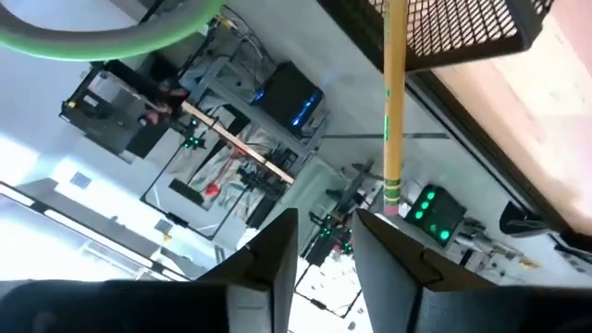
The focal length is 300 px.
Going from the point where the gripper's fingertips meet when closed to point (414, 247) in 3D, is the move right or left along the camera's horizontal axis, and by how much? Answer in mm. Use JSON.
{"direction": "right", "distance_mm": 19}

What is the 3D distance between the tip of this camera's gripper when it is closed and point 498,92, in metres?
0.207

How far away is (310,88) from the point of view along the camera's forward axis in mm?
2806

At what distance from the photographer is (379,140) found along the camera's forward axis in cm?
292.8

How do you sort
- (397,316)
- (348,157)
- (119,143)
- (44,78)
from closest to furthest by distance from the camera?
(397,316) < (119,143) < (44,78) < (348,157)

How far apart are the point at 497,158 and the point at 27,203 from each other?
3917 millimetres

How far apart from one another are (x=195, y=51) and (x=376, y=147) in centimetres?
208.2

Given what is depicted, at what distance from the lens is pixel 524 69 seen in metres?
0.200

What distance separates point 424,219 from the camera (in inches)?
122.08

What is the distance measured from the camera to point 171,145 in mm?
3444

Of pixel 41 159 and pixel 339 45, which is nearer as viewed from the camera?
pixel 339 45

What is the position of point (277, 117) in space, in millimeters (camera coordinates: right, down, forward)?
(-196, -492, 2799)

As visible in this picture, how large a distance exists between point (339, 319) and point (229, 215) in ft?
6.212

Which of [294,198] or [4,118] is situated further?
[294,198]

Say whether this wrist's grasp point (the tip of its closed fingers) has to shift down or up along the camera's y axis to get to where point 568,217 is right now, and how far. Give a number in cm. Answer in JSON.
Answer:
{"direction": "down", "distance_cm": 3.5}

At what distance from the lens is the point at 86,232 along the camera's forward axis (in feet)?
10.370

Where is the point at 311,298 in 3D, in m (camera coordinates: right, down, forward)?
(0.150, 1.566, 3.639)

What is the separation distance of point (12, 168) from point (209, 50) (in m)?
2.392

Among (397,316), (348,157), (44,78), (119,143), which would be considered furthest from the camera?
(348,157)

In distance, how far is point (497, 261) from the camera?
120.68 inches

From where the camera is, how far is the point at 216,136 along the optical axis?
326.6 centimetres

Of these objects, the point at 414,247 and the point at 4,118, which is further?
the point at 4,118

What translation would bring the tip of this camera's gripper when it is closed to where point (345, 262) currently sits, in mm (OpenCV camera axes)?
(563, 1121, 3581)

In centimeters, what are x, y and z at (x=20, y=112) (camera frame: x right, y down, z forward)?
(-278.2, -57.4, 296.7)

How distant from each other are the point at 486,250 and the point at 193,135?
3329mm

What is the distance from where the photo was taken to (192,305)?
0.036 m

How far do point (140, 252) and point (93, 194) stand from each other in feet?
2.759
